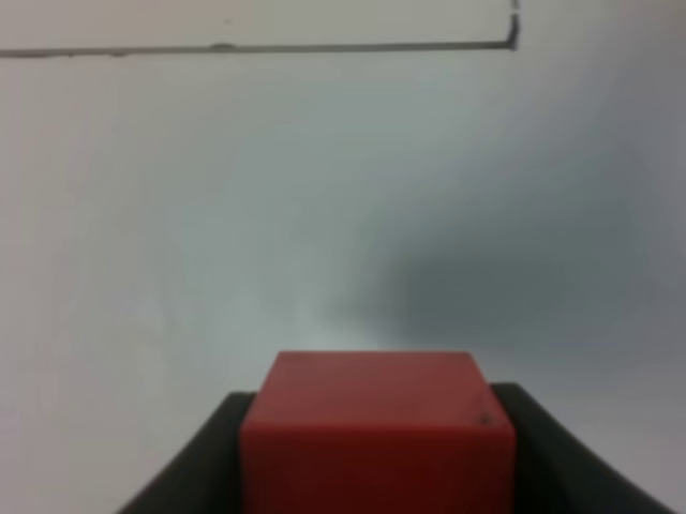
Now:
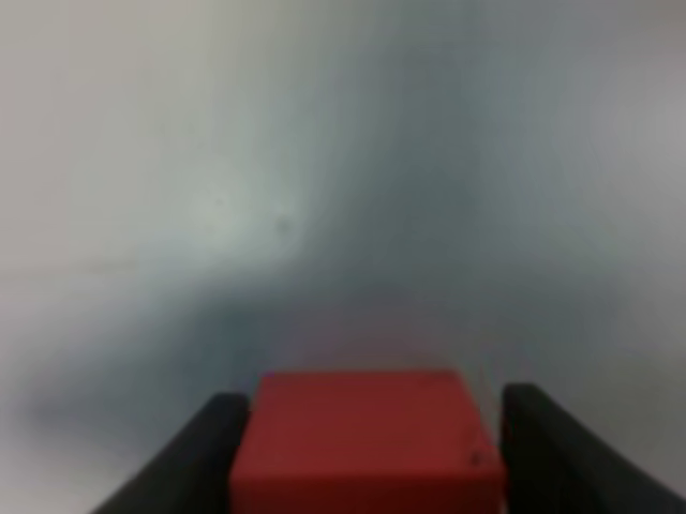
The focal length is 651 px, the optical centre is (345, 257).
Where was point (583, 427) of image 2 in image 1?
on the gripper
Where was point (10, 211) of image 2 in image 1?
out of view
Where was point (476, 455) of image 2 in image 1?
on the gripper
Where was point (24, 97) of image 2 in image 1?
out of view
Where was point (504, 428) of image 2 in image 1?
on the gripper
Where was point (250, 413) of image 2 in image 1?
on the gripper
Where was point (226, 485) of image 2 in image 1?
on the gripper
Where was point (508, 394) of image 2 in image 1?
on the gripper
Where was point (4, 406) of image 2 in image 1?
out of view
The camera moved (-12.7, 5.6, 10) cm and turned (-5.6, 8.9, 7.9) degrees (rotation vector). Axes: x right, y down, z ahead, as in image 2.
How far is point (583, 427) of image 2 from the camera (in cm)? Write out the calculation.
Same point in image 1: it moves with the camera, so can't triangulate
Depth by eye ≈ 9.8 cm
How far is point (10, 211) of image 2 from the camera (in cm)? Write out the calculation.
Same point in image 1: out of view, so can't triangulate
Depth by eye ≈ 12.9 cm
